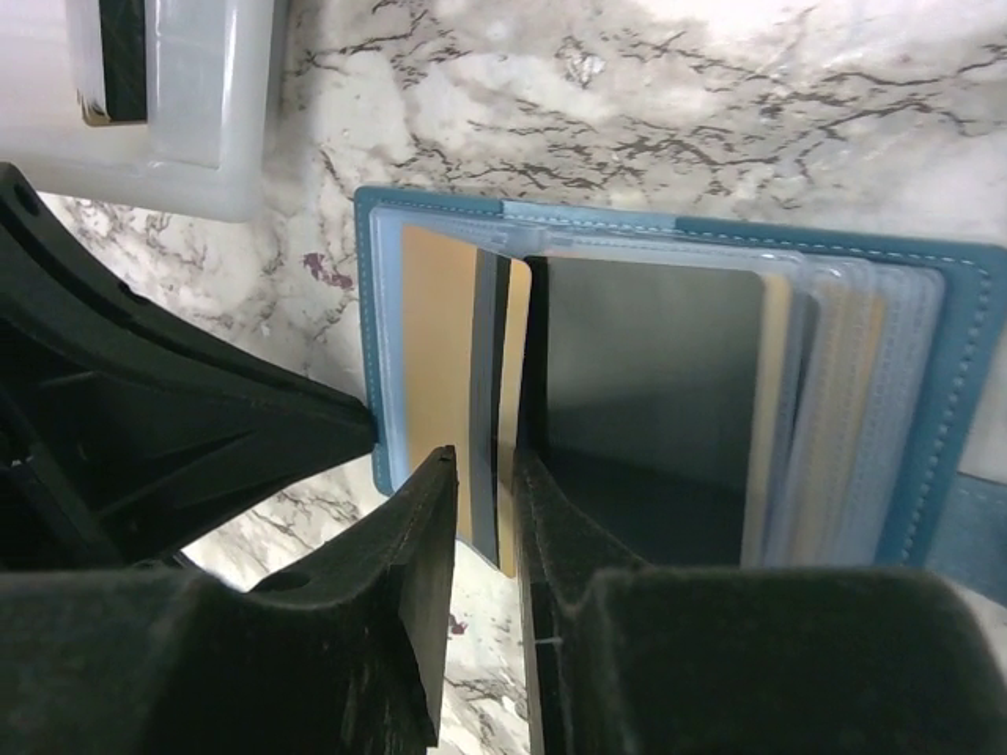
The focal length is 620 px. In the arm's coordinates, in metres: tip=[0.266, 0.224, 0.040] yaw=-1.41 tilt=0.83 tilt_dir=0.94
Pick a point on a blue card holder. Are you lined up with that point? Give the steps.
Blue card holder: pixel (973, 268)
Spot straight below the gripper: (506, 450)
Offset right in the picture ≈ 0.087 m
Offset up in the picture ≈ 0.050 m
Picture right, in the arm's axes = (cos(yaw), sin(yaw)) = (cos(-1.41), sin(-1.41)) = (0.160, -0.987)
Picture up, in the arm's axes = (-sin(yaw), cos(yaw)) = (0.987, 0.160)
Move = offset right × picture right + offset up × picture up = 0.087 × (0.160, -0.987) + 0.050 × (0.987, 0.160) = (0.063, -0.078) m
Goal = tip + move = (0.266, 0.224) + (0.063, -0.078) = (0.329, 0.146) m
Length of the move = √(0.063² + (-0.078)²) = 0.100 m
Lined up (within 0.02 m)? 0.100 ≥ 0.02, so no
